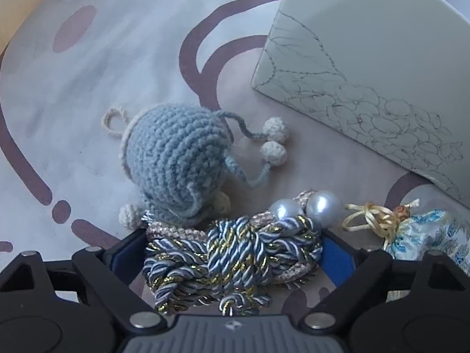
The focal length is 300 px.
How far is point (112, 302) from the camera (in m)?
0.07
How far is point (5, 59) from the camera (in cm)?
17.9
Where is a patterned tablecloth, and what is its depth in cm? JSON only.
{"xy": [94, 62], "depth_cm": 17.9}
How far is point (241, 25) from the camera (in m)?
0.20
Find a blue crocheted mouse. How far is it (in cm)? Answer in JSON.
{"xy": [174, 157], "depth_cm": 11.6}
